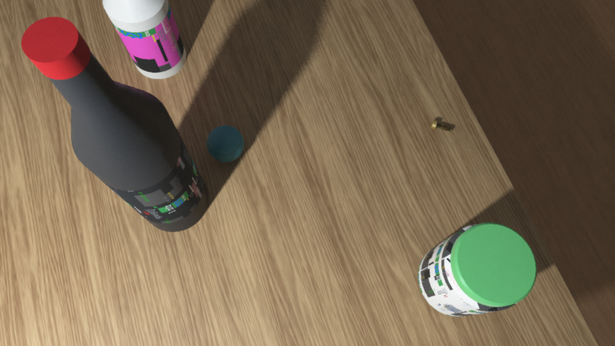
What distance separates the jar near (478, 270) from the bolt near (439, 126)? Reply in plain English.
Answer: They're about 0.223m apart.
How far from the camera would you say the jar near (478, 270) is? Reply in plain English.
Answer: Close to 0.401m.
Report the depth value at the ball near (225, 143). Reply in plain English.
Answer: Around 0.517m.
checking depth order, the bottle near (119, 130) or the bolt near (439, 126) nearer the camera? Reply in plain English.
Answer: The bottle is the nearer one.
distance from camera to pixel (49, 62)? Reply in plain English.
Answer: Approximately 0.247m.
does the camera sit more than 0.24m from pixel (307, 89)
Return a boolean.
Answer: true
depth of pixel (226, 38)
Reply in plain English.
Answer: Maybe 0.614m.
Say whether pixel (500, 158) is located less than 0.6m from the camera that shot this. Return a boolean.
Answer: false
